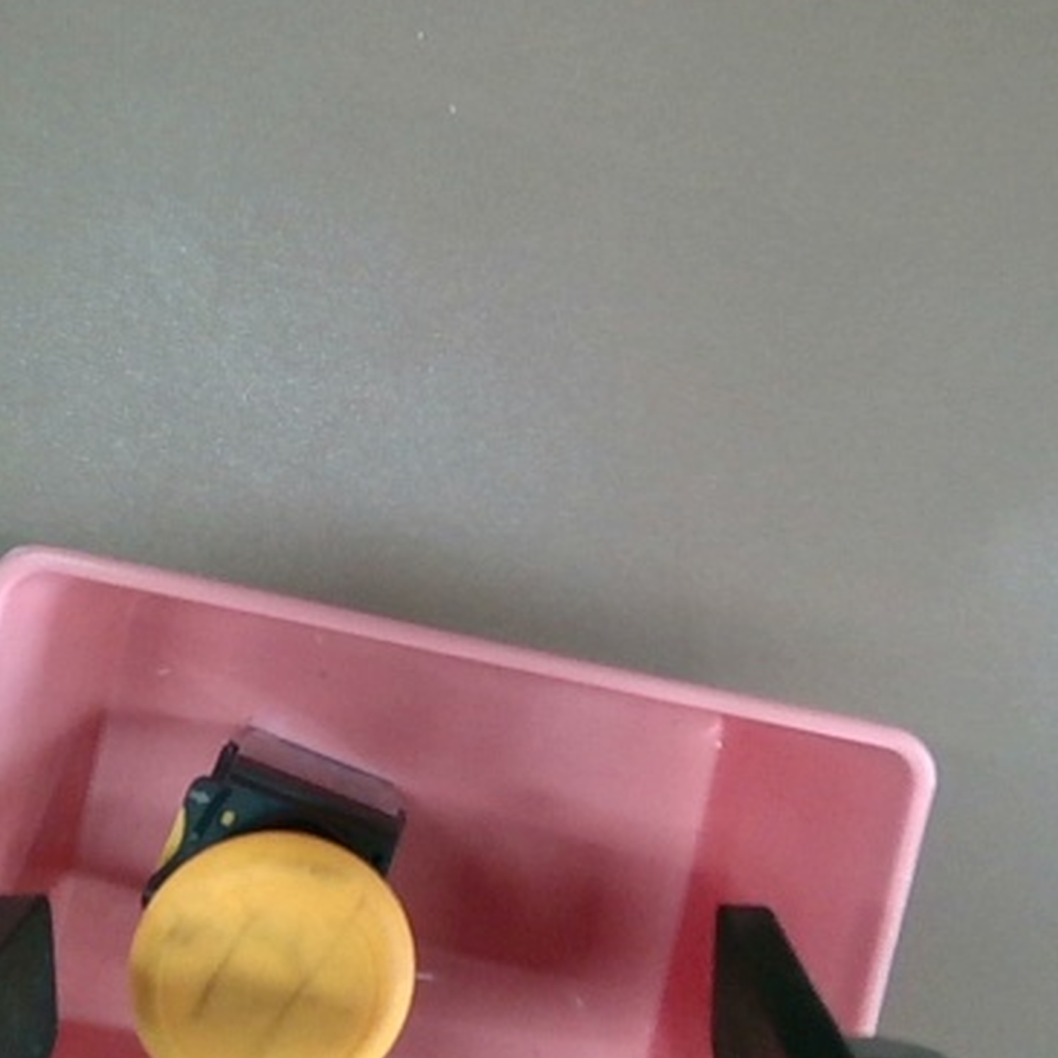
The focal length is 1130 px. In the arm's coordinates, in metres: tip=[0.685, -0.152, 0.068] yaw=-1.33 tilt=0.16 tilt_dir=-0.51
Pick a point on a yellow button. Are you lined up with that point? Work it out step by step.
Yellow button: at (273, 969)
Spot straight below the gripper: (394, 931)
Offset right in the picture ~ -0.017 m
Offset up in the picture ~ 0.001 m
Picture right, in the arm's axes = (cos(yaw), sin(yaw)) = (cos(-1.33), sin(-1.33)) = (0.238, -0.971)
Picture up, in the arm's axes = (-sin(yaw), cos(yaw)) = (0.971, 0.238)
Move = offset right * picture right + offset up * picture up = -0.017 * (0.238, -0.971) + 0.001 * (0.971, 0.238) = (-0.003, 0.017) m
Goal = tip + move = (0.685, -0.152) + (-0.003, 0.017) = (0.682, -0.135) m
Length of the move = sqrt((-0.003)**2 + 0.017**2) = 0.017 m
Lined up (within 0.02 m)? 0.017 < 0.02, so yes
